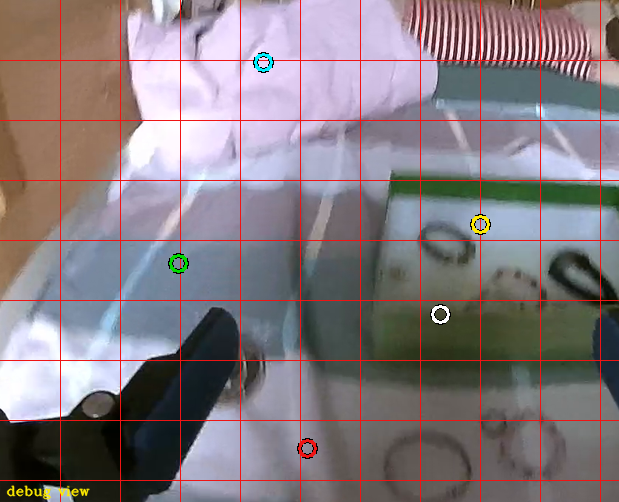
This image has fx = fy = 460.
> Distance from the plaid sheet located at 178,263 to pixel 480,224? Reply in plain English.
Measured point to point, pixel 480,224 and the plaid sheet located at 178,263 are 343 mm apart.
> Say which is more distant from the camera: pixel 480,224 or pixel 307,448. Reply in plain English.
Between pixel 307,448 and pixel 480,224, the one that lies farther from the camera is pixel 480,224.
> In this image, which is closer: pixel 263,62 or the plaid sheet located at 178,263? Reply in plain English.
Of pixel 263,62 and the plaid sheet located at 178,263, nearest the camera position is the plaid sheet located at 178,263.
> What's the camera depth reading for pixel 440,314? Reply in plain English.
From the lens, pixel 440,314 is about 322 mm away.
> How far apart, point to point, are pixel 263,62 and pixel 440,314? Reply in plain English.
The straight-line distance between pixel 263,62 and pixel 440,314 is 527 mm.
